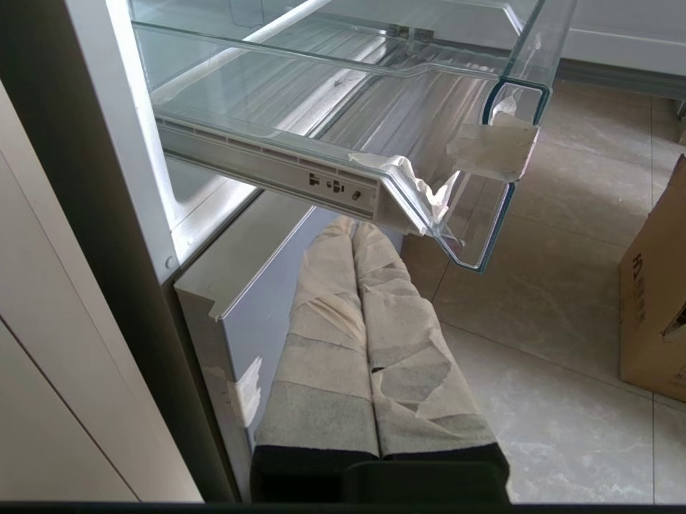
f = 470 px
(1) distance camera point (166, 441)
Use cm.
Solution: 49.2 centimeters
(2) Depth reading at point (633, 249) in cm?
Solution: 144.8 centimeters
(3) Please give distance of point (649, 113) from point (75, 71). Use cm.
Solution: 255.6 centimeters
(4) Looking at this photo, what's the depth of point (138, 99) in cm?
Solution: 27.8 centimeters
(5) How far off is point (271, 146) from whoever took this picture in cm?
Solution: 32.5 centimeters
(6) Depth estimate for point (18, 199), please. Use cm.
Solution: 24.2 centimeters
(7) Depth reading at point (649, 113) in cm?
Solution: 221.2 centimeters
